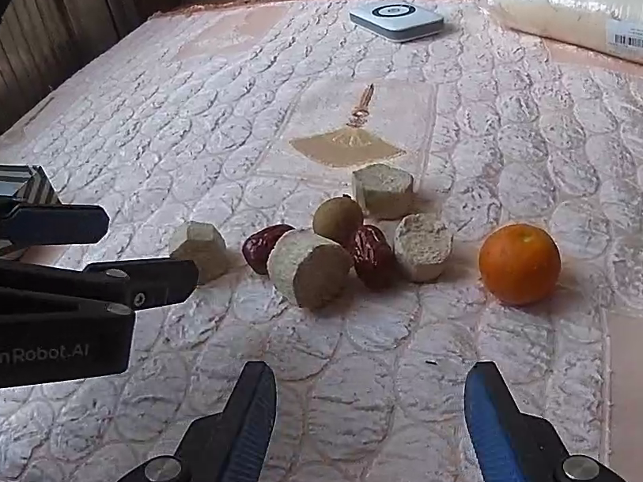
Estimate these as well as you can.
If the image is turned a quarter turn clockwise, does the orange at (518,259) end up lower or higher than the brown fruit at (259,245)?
lower
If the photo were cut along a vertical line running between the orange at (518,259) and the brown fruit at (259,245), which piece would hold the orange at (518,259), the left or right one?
right
